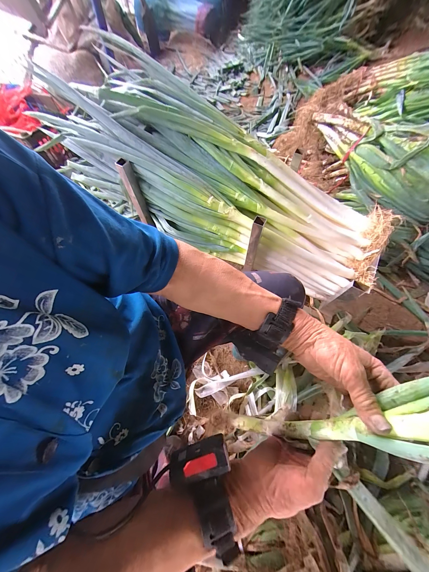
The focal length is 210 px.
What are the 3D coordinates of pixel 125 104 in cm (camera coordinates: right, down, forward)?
(-21.5, -44.1, 51.1)

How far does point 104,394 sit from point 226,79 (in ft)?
5.795

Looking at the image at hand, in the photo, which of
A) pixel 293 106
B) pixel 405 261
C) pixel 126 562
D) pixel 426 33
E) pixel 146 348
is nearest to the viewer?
pixel 126 562

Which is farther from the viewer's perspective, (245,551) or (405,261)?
(405,261)

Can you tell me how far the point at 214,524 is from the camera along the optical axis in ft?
0.710

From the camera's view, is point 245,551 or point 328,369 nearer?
point 328,369

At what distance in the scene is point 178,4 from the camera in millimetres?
1509

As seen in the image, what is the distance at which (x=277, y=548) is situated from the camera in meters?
0.511

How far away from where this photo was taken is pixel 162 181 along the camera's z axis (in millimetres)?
506

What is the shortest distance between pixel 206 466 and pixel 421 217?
101.6 cm

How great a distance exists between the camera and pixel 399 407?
218 millimetres

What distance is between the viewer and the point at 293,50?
115.9 centimetres

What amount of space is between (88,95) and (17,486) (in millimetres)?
739

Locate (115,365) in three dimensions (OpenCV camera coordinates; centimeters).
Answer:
(-10.9, 8.8, 23.2)

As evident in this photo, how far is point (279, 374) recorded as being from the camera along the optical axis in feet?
2.338

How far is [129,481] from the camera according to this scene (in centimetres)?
31.6

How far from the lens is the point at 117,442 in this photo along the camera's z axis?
272 mm

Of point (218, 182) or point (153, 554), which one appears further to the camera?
point (218, 182)

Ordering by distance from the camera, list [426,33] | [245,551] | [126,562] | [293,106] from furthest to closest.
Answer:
[426,33] > [293,106] > [245,551] > [126,562]

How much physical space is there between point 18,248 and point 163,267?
132mm

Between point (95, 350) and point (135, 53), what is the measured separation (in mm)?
812

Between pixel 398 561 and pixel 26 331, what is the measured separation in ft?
2.736

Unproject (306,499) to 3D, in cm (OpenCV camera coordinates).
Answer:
(9.9, 23.1, 22.7)
